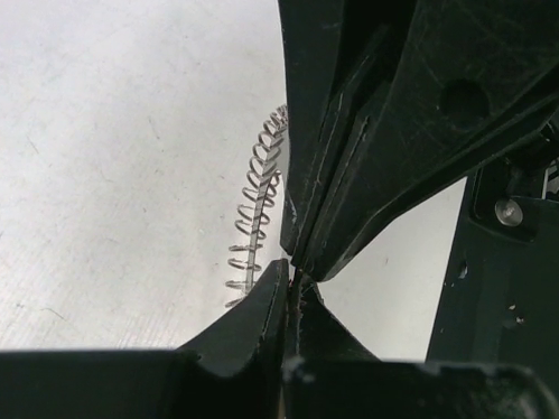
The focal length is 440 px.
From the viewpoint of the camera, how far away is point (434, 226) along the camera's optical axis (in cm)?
40.9

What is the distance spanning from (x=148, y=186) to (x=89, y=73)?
0.424 feet

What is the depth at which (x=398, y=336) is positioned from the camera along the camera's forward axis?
14.31 inches

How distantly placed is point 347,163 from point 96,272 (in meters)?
0.313

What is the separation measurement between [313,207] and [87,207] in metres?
0.316

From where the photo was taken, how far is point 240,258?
37.2cm

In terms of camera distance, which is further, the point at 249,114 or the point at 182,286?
the point at 249,114

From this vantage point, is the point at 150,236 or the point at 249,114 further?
the point at 249,114

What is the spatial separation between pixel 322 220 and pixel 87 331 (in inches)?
11.50

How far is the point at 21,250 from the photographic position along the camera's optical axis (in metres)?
0.351

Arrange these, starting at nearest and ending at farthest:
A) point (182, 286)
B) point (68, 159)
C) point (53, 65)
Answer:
1. point (182, 286)
2. point (68, 159)
3. point (53, 65)

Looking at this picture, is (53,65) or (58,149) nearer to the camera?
(58,149)

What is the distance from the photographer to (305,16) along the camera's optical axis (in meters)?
0.076

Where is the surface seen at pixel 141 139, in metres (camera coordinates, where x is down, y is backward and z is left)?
(-0.062, -0.402, 0.122)

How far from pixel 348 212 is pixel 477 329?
1.112 feet

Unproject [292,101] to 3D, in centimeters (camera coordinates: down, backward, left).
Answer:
(-2.2, -8.9, -0.3)

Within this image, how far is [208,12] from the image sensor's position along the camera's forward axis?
469 millimetres

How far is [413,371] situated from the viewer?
32 mm

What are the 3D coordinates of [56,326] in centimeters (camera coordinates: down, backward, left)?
(8.7, -33.3, 16.6)

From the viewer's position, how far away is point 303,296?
11.1 centimetres

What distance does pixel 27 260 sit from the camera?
0.349m

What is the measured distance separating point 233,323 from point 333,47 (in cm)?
5.8

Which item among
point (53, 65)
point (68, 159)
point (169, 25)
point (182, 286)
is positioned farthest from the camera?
point (169, 25)
